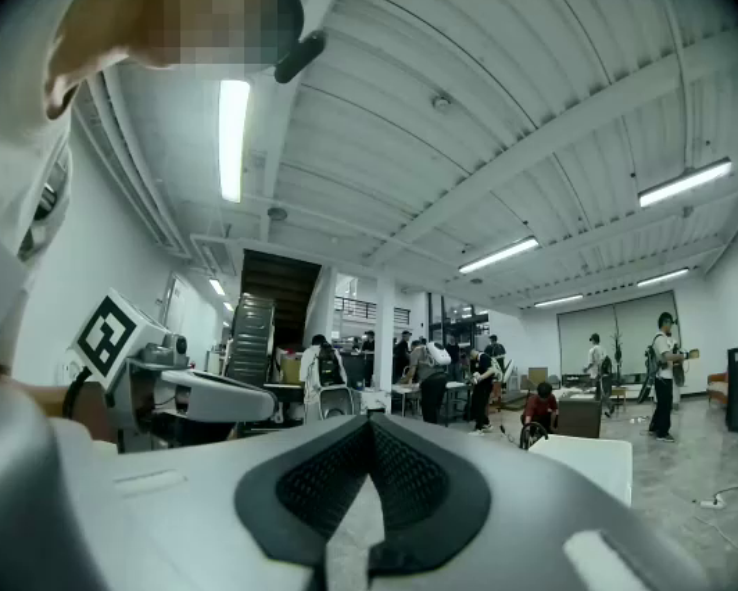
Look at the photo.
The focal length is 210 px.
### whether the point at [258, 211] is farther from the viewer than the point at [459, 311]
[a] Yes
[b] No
b

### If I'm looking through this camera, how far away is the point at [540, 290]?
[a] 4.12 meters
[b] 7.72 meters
a

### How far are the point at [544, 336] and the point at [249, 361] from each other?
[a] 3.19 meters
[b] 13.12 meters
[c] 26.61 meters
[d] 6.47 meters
d

